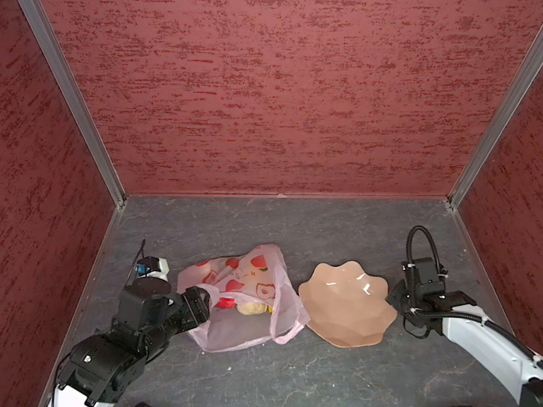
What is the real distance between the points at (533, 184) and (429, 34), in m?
0.47
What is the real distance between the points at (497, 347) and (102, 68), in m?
1.06
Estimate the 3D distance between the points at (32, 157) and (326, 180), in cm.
85.1
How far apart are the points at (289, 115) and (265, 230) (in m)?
0.36
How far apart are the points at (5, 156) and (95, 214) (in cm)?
40.0
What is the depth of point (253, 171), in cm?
118.7
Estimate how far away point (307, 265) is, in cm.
105.9
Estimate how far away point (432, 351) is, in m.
0.90
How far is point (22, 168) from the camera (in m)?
0.79
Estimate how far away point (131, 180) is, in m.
1.23
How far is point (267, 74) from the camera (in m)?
0.92
